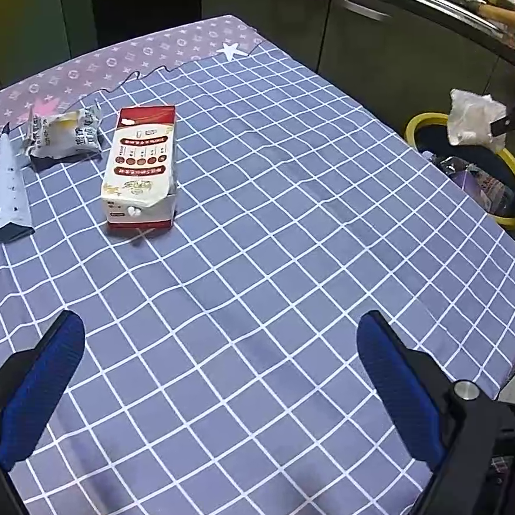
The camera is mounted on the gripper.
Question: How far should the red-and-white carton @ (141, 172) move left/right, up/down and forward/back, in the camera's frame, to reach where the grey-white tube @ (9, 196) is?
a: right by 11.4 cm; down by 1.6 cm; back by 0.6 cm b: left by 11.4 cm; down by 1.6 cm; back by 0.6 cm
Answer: b: left by 11.4 cm; down by 1.6 cm; back by 0.6 cm

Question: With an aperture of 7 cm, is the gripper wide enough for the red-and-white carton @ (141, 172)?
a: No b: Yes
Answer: b: Yes

